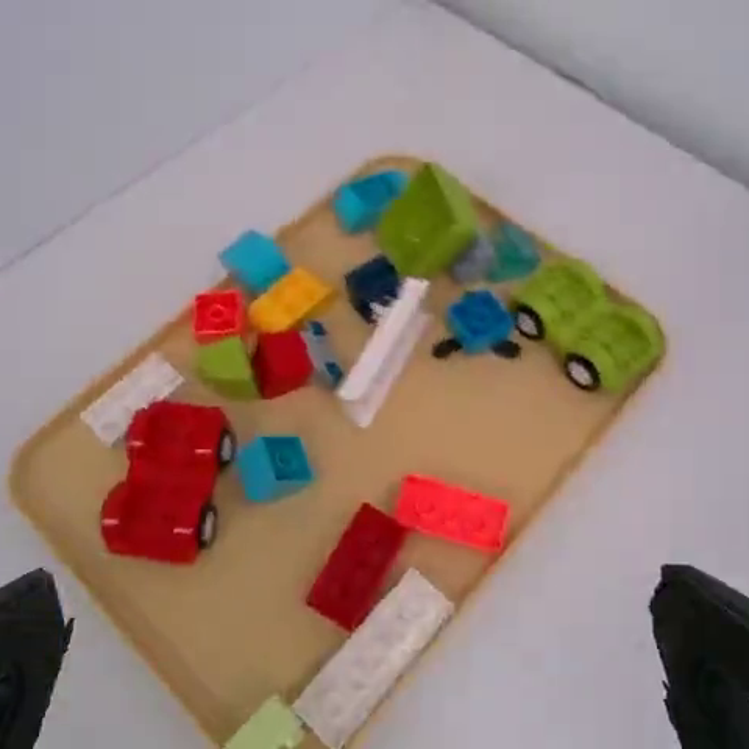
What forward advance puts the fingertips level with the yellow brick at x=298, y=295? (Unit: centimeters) To be level with the yellow brick at x=298, y=295, the gripper must still advance 33 centimeters.
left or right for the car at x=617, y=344 With the gripper as reference, the car at x=617, y=344 sits to the right.
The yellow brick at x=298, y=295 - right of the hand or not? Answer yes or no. No.
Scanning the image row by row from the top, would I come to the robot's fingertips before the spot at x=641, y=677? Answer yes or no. Yes.
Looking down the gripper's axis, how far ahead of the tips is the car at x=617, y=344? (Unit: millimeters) The forward distance from the fingertips along the approach axis to the car at x=617, y=344 is 296 millimeters.
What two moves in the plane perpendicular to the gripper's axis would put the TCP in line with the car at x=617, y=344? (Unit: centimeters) The sideways and vertical offset from the gripper's axis to the car at x=617, y=344 is 17 centimeters to the right and 8 centimeters down.
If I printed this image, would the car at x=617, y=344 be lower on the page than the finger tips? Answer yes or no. No.
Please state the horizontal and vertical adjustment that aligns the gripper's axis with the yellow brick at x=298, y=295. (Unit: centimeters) To center the yellow brick at x=298, y=295 on the tool axis, the gripper moves 4 centimeters to the left and 6 centimeters down.
